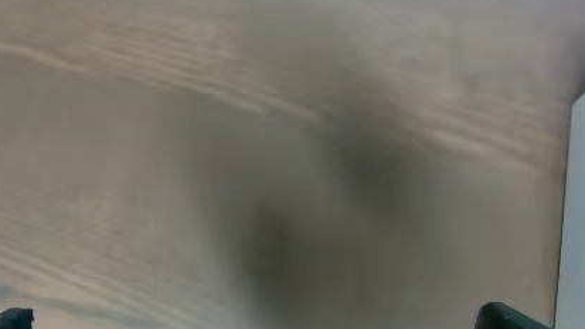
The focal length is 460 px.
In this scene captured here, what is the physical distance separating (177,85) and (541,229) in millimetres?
298

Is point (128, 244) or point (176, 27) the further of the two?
point (176, 27)

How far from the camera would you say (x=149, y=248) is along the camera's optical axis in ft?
1.07

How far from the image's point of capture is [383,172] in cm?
35.6

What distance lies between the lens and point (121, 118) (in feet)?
1.21

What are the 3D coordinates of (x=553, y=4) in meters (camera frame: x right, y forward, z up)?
(0.227, 0.428, 0.140)

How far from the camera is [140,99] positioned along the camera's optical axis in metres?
0.38

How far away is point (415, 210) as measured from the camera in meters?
0.34

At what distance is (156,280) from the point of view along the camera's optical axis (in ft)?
1.04

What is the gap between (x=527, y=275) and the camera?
32.7 cm

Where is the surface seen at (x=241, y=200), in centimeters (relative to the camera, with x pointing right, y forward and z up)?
(-3.9, 34.3, -2.7)

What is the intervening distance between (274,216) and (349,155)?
0.08m

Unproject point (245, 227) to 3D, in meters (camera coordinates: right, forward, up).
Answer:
(-0.035, 0.335, -0.046)

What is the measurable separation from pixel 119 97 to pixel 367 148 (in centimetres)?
20.9

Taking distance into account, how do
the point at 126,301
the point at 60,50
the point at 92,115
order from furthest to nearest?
the point at 60,50, the point at 92,115, the point at 126,301

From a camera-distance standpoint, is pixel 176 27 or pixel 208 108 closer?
pixel 208 108

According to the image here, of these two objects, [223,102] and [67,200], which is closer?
[67,200]

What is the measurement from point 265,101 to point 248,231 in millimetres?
111

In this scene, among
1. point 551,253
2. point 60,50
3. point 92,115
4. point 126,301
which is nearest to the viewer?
point 126,301

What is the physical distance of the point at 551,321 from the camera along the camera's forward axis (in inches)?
12.43

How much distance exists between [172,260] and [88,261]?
6.2cm

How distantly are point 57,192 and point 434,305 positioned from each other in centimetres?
28.8

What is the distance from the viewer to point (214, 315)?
0.31 metres
